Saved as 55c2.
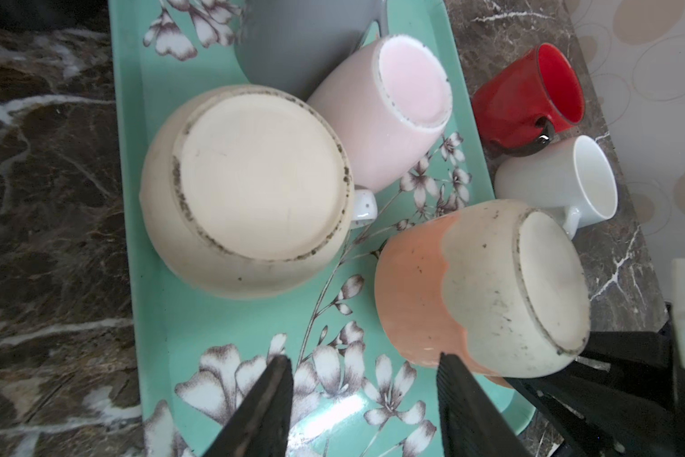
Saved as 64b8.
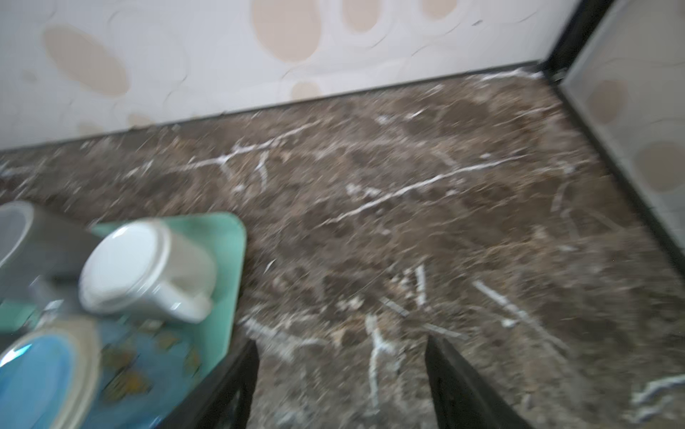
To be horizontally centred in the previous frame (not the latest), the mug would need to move left.
